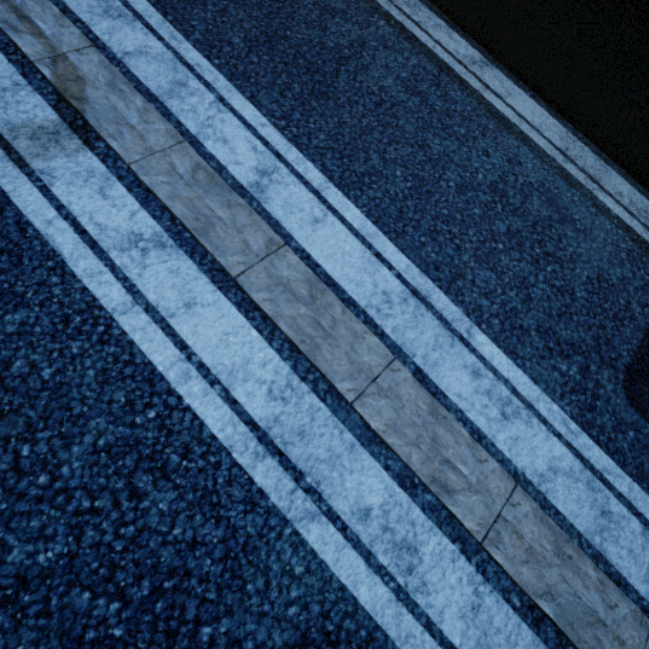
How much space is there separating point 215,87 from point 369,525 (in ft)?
12.9

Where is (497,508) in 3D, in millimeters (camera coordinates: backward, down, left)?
(-3263, 1285, -1202)

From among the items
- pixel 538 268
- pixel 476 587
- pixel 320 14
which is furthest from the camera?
pixel 320 14

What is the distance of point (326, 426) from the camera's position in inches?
124

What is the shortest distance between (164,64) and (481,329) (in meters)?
3.72

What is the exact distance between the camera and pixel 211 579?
8.31ft

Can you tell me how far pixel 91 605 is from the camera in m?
2.31

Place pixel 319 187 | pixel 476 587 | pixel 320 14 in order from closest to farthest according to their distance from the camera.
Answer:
pixel 476 587
pixel 319 187
pixel 320 14

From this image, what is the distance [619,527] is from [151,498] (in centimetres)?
339

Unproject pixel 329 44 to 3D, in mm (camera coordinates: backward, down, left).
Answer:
(-5013, -3125, -49)

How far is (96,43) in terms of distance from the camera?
13.0 ft

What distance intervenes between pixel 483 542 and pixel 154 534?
2.11m

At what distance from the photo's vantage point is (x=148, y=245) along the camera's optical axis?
3266 millimetres

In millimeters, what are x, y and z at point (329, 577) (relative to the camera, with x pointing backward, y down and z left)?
(-2737, 1493, -25)

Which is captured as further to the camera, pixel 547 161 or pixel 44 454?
pixel 547 161

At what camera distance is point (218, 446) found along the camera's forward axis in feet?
9.31

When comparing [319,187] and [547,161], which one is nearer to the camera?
[319,187]

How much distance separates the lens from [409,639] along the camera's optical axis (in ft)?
8.99

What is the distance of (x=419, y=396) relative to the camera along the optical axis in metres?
3.44

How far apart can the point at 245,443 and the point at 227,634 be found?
39.4 inches

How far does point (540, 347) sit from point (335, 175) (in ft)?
7.83

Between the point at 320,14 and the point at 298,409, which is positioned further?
the point at 320,14

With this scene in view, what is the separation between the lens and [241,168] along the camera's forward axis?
3.87 m
